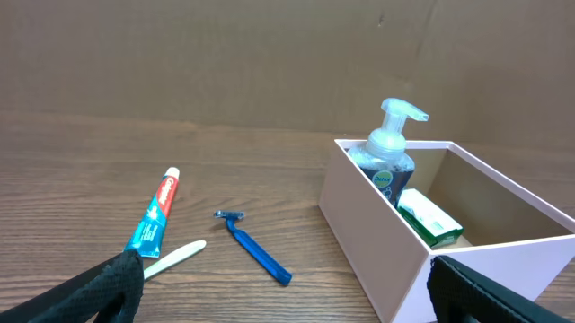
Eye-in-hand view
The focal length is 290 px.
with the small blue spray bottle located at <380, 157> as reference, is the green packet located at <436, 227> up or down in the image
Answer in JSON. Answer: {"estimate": "down"}
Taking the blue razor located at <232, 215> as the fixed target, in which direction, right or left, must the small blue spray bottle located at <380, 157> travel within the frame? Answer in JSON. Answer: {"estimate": "left"}
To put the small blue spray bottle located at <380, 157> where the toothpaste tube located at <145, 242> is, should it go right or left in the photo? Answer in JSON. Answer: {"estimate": "left"}
